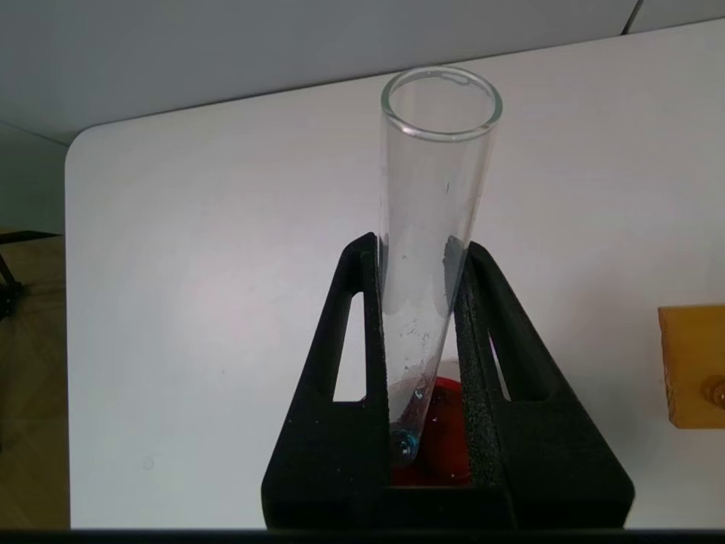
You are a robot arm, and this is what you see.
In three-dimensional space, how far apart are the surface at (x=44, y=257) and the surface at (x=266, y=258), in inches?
around 51.8 inches

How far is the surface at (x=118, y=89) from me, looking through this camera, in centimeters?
around 31.4 centimeters

